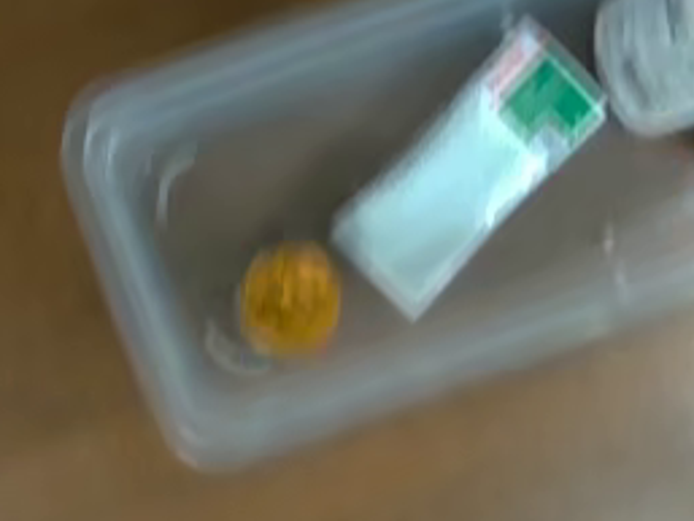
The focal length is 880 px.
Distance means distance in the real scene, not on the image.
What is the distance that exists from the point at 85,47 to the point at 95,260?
0.302ft

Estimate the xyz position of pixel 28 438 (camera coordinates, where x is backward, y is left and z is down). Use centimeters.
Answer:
(-38.2, 14.2, 8.0)

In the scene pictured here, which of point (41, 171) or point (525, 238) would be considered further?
point (525, 238)

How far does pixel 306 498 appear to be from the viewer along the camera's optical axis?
0.40 meters

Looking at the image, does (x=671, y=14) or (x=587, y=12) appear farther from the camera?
(x=587, y=12)

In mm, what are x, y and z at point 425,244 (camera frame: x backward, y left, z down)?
(-369, -32, -6)

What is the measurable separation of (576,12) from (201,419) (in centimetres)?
25.1

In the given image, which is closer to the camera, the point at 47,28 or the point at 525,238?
the point at 47,28

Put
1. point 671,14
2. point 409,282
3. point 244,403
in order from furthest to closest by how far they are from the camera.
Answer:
point 244,403 → point 409,282 → point 671,14

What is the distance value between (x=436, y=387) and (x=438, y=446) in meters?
0.03

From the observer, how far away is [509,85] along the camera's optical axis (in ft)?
1.23

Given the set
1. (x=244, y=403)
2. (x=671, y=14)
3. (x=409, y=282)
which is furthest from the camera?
(x=244, y=403)

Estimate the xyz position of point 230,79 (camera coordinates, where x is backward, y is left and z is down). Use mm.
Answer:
(-309, 40, -62)

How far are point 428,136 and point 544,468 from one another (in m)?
0.17

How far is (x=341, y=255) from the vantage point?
1.311 feet

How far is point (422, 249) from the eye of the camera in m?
0.37

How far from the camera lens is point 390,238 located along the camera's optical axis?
14.47 inches

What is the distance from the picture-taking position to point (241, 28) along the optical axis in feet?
1.30

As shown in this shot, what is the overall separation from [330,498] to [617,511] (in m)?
0.14

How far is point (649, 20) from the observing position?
0.35m

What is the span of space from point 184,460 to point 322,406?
67mm

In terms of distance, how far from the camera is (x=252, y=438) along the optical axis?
1.295 ft

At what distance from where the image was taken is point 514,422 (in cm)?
41.1
